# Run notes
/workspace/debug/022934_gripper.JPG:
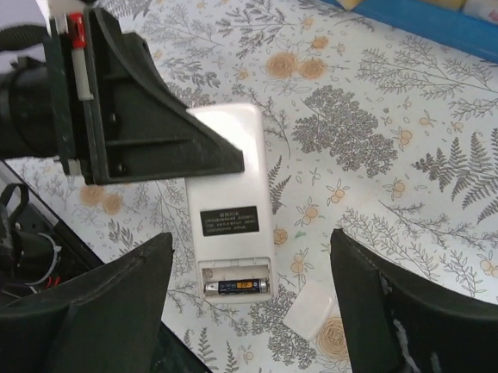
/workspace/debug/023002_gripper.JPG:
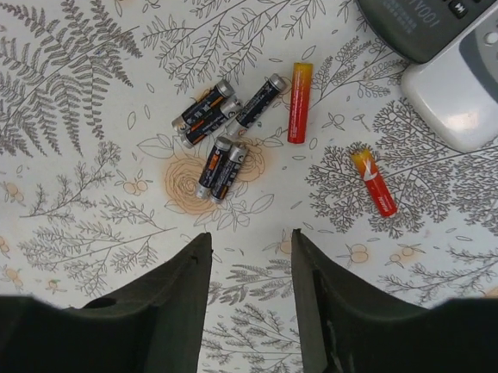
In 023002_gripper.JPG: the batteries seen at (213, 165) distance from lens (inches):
8.2
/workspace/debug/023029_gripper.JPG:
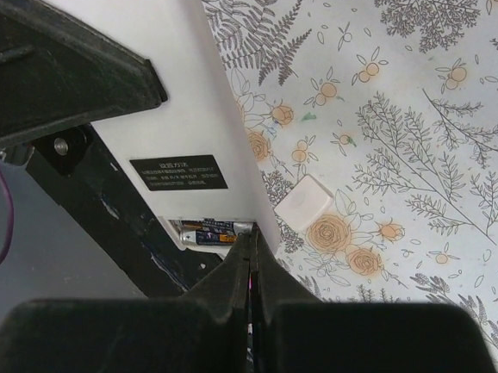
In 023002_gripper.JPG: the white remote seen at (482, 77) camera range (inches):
6.0
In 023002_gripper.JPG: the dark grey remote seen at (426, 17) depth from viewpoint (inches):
5.6
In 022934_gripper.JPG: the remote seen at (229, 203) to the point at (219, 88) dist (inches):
11.0
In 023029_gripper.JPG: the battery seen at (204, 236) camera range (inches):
6.2
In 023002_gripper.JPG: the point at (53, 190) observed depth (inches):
10.2
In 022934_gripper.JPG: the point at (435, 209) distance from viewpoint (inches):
13.0
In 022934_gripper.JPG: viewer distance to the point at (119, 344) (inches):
3.6
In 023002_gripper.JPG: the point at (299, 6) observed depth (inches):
6.8
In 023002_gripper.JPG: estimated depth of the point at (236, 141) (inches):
8.2
